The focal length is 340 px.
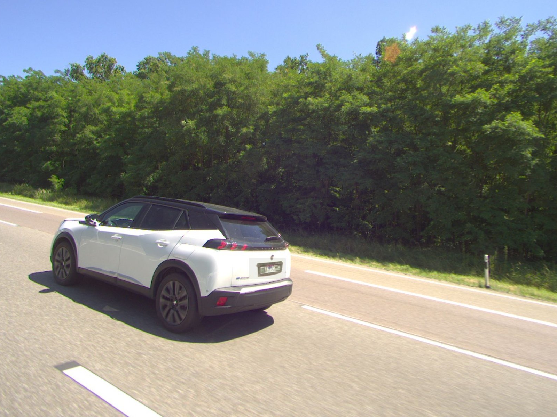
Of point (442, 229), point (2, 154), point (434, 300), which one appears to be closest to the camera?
point (434, 300)

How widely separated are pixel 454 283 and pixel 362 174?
27.9 feet

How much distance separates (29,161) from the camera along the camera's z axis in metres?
47.9

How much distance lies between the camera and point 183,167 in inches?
1409

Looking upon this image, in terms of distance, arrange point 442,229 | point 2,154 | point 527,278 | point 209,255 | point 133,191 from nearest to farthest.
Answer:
point 209,255 → point 527,278 → point 442,229 → point 133,191 → point 2,154

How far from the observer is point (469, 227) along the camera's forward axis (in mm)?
17431

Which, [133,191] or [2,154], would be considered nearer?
[133,191]

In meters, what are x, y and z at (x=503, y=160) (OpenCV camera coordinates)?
(10.56, -2.16, 15.76)

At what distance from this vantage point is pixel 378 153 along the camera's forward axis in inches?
722

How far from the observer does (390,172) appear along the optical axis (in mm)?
19963

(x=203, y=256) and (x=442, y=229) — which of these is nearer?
(x=203, y=256)

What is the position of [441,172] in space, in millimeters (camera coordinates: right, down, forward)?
(8195, -1757, 16954)

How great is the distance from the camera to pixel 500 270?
15505mm

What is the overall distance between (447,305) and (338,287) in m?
2.55

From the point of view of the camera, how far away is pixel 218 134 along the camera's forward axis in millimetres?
27196

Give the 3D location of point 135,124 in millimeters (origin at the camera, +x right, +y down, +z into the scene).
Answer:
(-15298, -8733, 37887)

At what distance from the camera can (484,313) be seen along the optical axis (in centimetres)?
740

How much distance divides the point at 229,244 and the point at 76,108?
4541cm

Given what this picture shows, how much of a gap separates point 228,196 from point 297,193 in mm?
6301

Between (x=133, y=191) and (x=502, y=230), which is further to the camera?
(x=133, y=191)

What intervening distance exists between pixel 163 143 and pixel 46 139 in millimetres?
23723

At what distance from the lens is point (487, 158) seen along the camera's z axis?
1565cm

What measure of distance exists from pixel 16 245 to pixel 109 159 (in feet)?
99.4
